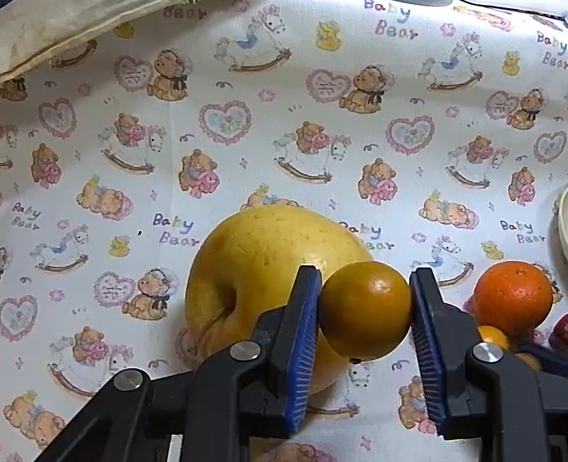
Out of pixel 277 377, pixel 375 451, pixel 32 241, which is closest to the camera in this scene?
pixel 277 377

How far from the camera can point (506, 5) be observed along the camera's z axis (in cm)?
22.9

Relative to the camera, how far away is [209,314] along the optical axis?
16.1 cm

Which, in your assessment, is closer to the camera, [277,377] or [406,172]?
[277,377]

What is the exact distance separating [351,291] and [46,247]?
236mm

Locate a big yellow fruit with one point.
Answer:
[268,261]

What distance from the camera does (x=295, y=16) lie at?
0.21 m

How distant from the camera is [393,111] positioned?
9.92 inches

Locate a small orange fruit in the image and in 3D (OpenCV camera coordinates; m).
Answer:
[366,309], at (0.022, 0.022, 0.105)

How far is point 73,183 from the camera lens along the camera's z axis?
27.3 centimetres

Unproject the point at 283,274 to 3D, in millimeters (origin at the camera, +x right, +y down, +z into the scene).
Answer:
(0, 16, 142)

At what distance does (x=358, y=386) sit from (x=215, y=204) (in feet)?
0.52

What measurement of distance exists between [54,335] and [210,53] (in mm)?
196

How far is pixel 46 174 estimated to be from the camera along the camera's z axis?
0.27 metres

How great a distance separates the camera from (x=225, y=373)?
80 millimetres

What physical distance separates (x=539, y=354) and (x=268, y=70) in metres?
0.23

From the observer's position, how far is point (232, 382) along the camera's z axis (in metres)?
0.08

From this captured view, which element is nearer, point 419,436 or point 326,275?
point 326,275

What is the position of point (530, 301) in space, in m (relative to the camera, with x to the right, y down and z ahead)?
(0.134, 0.044, 0.184)
